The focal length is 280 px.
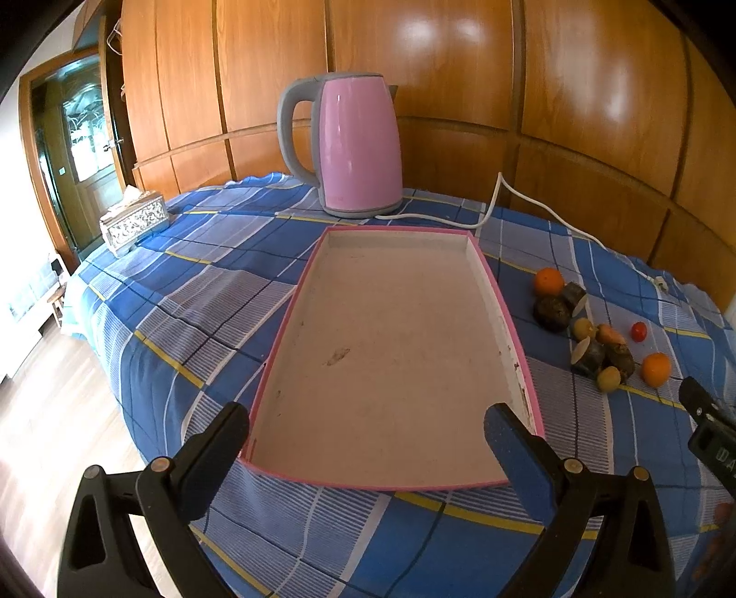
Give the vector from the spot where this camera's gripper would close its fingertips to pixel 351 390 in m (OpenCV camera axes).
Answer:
(-0.010, 0.017, 0.076)

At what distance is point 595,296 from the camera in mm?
292

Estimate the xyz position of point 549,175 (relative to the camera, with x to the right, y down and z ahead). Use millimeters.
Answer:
(348, -275, 399)

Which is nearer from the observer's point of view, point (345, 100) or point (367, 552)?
point (367, 552)

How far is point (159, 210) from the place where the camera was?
48.7 cm

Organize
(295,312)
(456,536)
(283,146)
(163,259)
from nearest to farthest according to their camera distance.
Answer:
(456,536) → (295,312) → (283,146) → (163,259)

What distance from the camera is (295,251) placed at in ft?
1.206

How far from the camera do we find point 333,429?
18.3 cm

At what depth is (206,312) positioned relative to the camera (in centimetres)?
28.0

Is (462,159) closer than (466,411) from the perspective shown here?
No

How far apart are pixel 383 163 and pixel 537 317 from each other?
0.307 m

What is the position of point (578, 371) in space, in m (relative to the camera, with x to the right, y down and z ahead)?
(0.203, 0.049, 0.211)

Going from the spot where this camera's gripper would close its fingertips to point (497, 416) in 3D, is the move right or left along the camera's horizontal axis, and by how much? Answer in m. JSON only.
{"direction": "right", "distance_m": 0.049}

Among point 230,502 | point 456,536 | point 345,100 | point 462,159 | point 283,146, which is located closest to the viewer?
point 456,536

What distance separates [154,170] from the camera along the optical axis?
84.6 centimetres

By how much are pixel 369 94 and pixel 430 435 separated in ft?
1.389

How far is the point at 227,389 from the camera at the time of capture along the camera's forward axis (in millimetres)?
207

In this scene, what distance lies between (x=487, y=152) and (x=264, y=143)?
0.556 metres

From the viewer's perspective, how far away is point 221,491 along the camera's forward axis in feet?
0.533

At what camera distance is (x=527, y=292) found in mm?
296

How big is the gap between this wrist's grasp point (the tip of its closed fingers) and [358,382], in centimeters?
8.2

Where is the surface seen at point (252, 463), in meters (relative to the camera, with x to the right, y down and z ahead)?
(-0.072, 0.091, 0.153)

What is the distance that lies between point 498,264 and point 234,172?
2.582 feet

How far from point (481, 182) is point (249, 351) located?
19.98 inches

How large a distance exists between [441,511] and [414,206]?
1.465 feet

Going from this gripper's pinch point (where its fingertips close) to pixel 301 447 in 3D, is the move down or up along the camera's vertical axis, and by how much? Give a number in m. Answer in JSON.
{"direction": "down", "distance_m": 0.051}
